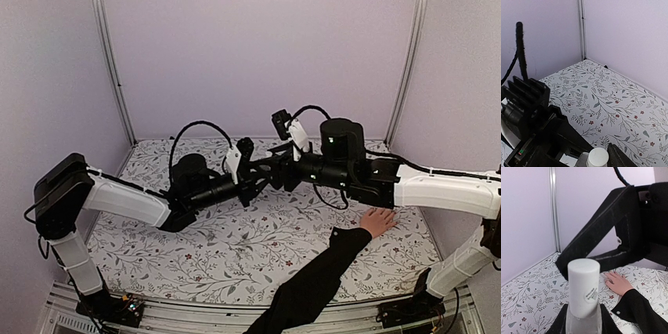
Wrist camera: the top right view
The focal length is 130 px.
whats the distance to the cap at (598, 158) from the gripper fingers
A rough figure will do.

Roughly 0.02 m.

